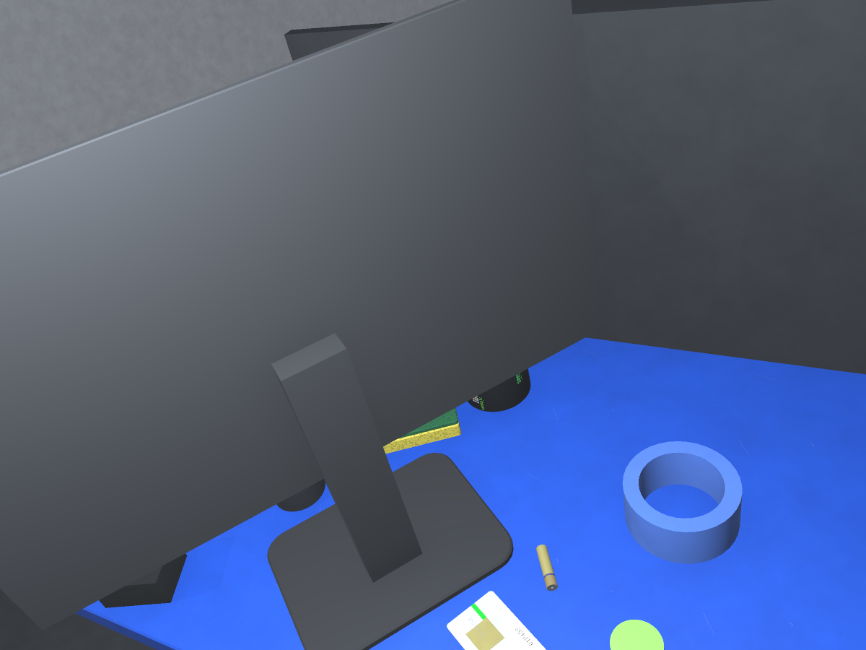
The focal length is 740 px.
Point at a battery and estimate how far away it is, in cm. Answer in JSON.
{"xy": [546, 568], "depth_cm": 69.3}
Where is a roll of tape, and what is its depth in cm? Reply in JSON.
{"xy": [680, 532], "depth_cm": 65.2}
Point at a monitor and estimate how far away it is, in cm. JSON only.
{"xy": [266, 277], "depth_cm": 54.0}
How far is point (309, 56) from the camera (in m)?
0.481
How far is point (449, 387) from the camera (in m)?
0.680
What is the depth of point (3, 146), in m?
3.402
